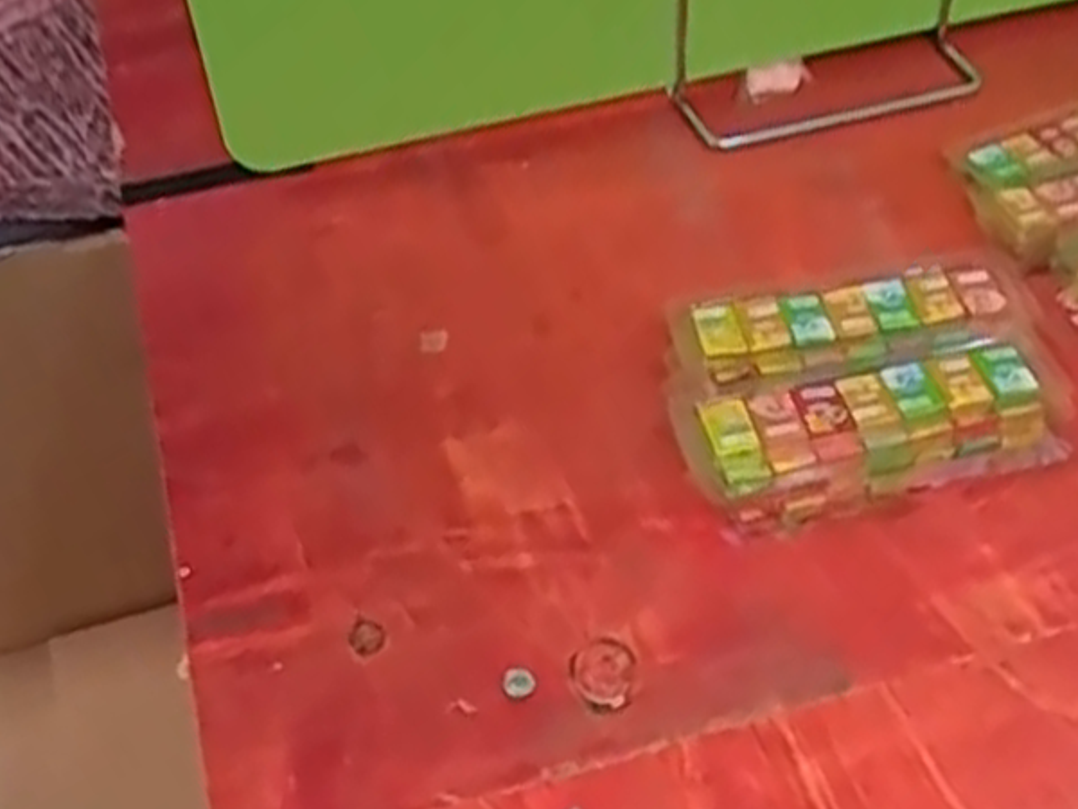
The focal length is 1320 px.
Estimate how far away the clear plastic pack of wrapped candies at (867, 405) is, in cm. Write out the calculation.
Edge pixels: (672, 427), (1045, 352)
Physical size ≈ 14.4 cm
Size in the image = √((1045 − 672)² + (427 − 352)²) = 380 px
Distance from the camera = focal length × physical size ÷ size in the image = 1320 × 14.4 ÷ 380 = 50.0 cm
